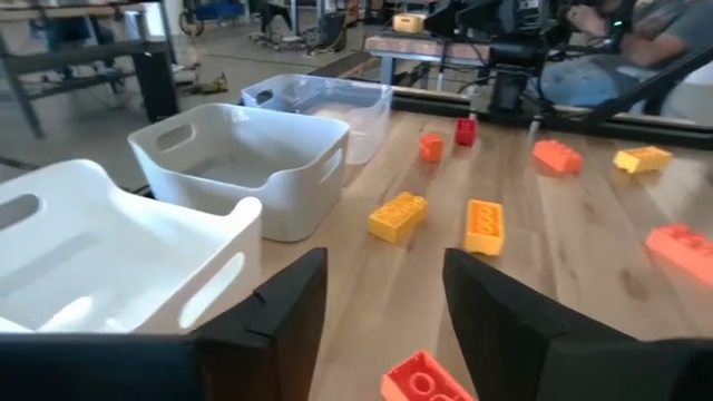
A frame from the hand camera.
A laser rangefinder at the camera fires one pulse that strikes both the orange block located at x=553, y=152 and the yellow-orange block located at x=394, y=218. Does the reflection off the orange block located at x=553, y=152 come back later?

Yes

In a horizontally flipped copy of this photo, is the orange-red block located at x=431, y=140 to the left or right of the orange block located at x=553, y=152?

Right

If the yellow-orange block located at x=394, y=218 tows the orange block located at x=553, y=152 behind it, which way is the pair heading in the image, left or right?

Left

